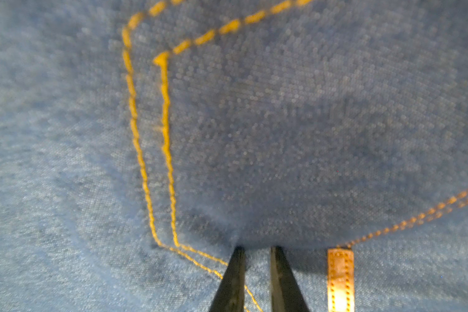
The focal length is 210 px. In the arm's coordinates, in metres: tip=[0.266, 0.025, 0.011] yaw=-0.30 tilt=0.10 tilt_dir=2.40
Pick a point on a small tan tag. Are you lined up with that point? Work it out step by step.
Small tan tag: at (340, 282)
Where the gripper would land: (258, 258)
Offset right in the picture: about 0.039 m
Offset up in the picture: about -0.010 m
Picture right, in the arm's axes = (cos(yaw), sin(yaw)) = (cos(-0.30), sin(-0.30)) = (0.955, -0.296)
Picture up, in the arm's axes = (-sin(yaw), cos(yaw)) = (0.296, 0.955)
Move = offset right * picture right + offset up * picture up = 0.039 * (0.955, -0.296) + (-0.010) * (0.296, 0.955) = (0.034, -0.021) m
Target = tip + move = (0.266, 0.025) + (0.034, -0.021) = (0.300, 0.004) m
Distance to move = sqrt(0.034^2 + (-0.021)^2) = 0.040 m
Lined up (within 0.02 m)? 0.040 >= 0.02, so no
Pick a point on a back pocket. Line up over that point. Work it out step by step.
Back pocket: at (293, 119)
Where the gripper would land: (258, 258)
Offset right in the picture: about 0.012 m
Offset up in the picture: about 0.063 m
Picture right, in the arm's axes = (cos(yaw), sin(yaw)) = (cos(-0.30), sin(-0.30)) = (0.955, -0.296)
Picture up, in the arm's axes = (-sin(yaw), cos(yaw)) = (0.296, 0.955)
Move = offset right * picture right + offset up * picture up = 0.012 * (0.955, -0.296) + 0.063 * (0.296, 0.955) = (0.030, 0.057) m
Target = tip + move = (0.266, 0.025) + (0.030, 0.057) = (0.296, 0.082) m
Distance to move = sqrt(0.030^2 + 0.057^2) = 0.064 m
Lined up before moving (within 0.02 m)? 0.064 >= 0.02, so no
